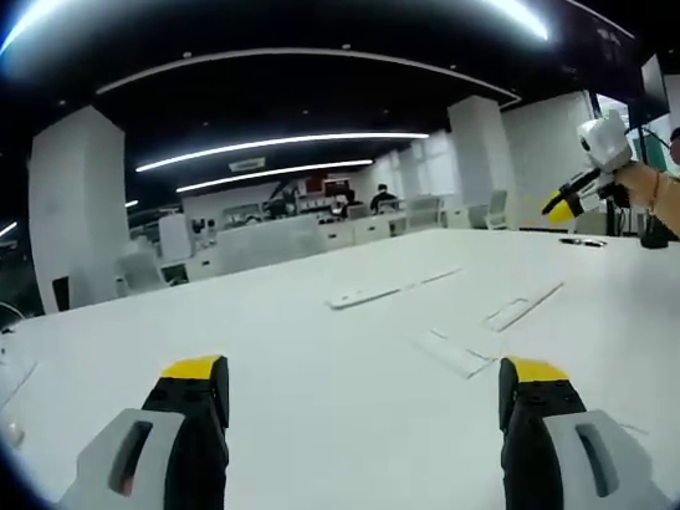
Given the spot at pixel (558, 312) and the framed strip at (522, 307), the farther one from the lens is the framed strip at (522, 307).
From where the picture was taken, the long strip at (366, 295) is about 57.8 centimeters away.
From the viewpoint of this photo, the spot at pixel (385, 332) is 37.4 centimeters away.
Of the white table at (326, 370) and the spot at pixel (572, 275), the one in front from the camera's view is the white table at (326, 370).
